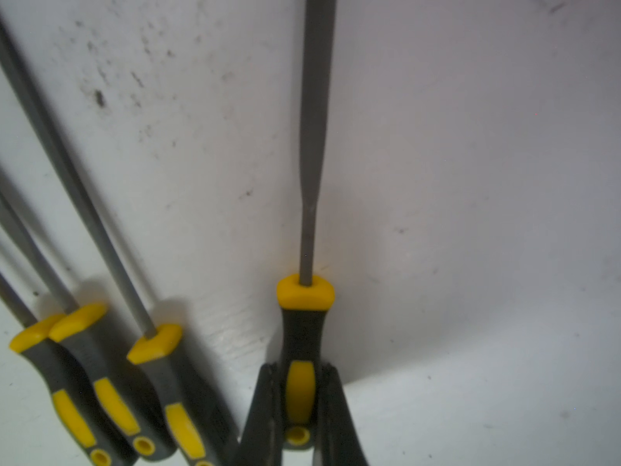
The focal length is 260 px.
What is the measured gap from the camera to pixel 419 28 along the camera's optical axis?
60 mm

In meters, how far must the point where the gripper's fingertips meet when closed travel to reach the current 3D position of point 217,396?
0.029

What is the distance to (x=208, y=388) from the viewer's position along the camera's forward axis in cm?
9.3

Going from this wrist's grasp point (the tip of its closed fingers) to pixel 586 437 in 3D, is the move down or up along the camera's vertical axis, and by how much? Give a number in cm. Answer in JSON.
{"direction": "down", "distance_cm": 1.7}

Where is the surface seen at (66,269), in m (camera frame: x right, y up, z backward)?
(-0.078, -0.011, -0.078)

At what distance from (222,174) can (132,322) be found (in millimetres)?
59

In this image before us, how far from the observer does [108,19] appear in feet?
0.191

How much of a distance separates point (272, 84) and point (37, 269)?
89 mm

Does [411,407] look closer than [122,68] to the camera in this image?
No

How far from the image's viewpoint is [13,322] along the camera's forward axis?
0.278 ft

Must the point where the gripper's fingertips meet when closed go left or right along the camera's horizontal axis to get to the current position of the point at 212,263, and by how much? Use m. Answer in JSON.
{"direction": "left", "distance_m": 0.023}

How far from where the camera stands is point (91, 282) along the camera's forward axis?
0.079m

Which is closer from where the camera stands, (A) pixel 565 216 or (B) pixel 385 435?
(A) pixel 565 216

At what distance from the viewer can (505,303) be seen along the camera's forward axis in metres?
0.083

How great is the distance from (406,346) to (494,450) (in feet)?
0.186

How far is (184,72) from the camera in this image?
0.062 meters

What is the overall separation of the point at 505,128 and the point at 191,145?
0.079 meters

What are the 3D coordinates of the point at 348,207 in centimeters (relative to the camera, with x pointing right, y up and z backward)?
(1.0, 0.7, -7.3)

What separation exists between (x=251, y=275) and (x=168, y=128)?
0.146 ft

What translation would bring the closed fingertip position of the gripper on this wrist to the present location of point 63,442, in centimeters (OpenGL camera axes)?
(-9.9, -3.4, -0.9)

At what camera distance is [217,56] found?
61mm

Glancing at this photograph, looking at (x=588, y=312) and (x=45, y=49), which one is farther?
(x=588, y=312)

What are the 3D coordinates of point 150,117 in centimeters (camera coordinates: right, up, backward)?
(-4.2, 2.8, -6.5)

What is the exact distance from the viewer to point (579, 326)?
85 mm

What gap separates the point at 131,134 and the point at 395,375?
0.107m
